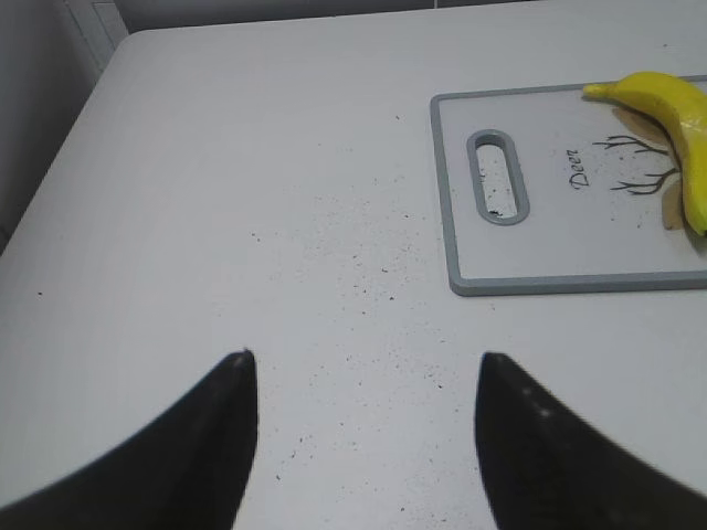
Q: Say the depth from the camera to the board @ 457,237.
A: 42.2 centimetres
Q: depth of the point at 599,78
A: 53.3 centimetres
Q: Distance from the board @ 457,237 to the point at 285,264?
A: 13.6 centimetres
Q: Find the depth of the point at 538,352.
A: 35.9 centimetres
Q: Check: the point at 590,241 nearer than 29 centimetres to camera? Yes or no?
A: no
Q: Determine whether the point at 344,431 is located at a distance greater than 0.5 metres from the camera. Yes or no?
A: no
